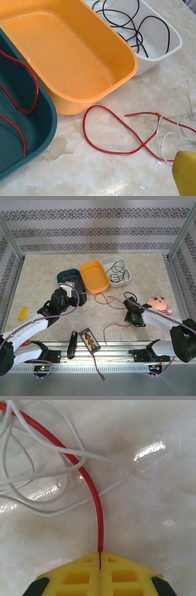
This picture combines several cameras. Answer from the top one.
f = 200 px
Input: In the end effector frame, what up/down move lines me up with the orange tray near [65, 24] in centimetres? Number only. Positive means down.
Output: -0.8
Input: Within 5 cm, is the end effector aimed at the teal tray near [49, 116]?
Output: No.
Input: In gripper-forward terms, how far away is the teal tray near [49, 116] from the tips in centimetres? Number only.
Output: 11.8
